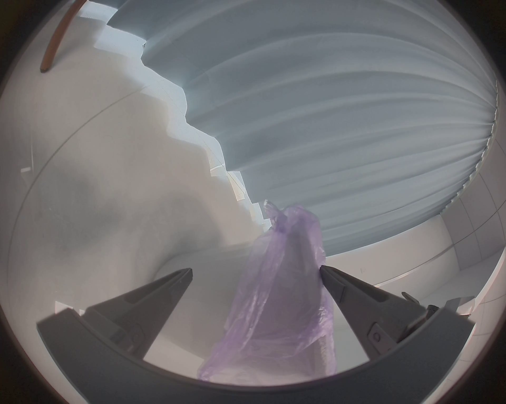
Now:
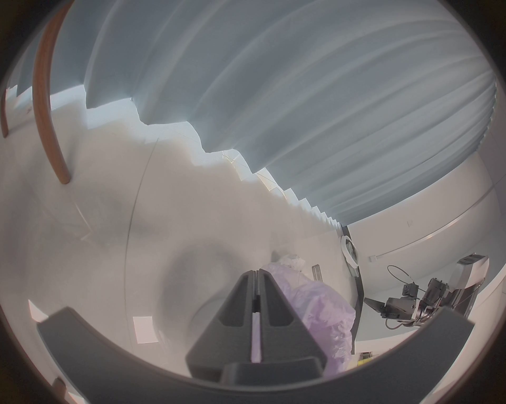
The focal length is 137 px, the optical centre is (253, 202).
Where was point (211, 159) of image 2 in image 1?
[188, 136]
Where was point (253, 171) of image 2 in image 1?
[227, 169]
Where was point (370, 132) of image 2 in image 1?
[351, 166]
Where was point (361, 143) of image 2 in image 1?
[341, 175]
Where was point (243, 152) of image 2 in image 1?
[223, 146]
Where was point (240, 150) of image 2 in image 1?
[221, 142]
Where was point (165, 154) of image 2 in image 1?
[143, 103]
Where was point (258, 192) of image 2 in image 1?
[225, 194]
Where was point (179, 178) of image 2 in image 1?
[144, 132]
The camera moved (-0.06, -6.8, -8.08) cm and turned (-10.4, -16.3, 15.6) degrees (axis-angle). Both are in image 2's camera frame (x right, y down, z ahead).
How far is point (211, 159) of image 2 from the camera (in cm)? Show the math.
Match in image 1: (188, 136)
Lens distortion: too large to triangulate
Estimated depth: about 46.1 cm
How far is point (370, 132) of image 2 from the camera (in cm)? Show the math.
Match in image 1: (351, 166)
Lens distortion: too large to triangulate
Estimated depth: about 39.8 cm
